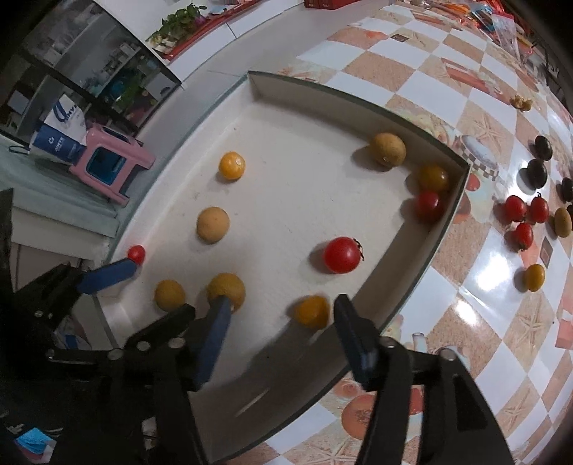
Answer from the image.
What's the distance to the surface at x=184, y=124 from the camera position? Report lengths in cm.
about 107.8 cm
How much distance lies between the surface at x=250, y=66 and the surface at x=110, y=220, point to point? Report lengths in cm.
about 130.7 cm
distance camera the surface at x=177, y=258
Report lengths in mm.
about 180 mm
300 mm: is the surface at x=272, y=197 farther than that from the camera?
no
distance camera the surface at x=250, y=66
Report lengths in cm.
about 103.6 cm
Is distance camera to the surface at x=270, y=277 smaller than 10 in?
yes
